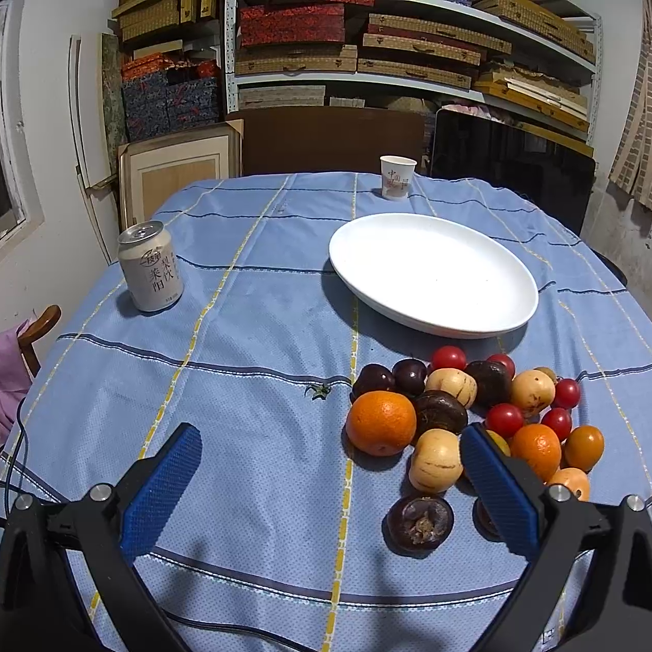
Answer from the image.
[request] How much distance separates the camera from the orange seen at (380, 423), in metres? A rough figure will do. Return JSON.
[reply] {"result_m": 0.19}
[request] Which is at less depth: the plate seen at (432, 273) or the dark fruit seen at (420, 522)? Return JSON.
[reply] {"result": "dark fruit"}
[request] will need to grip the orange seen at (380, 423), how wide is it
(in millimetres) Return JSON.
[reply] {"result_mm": 46}
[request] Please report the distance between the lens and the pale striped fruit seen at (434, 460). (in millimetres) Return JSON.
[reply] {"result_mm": 172}
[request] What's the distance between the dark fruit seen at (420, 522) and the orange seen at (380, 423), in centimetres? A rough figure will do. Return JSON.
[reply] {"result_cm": 7}
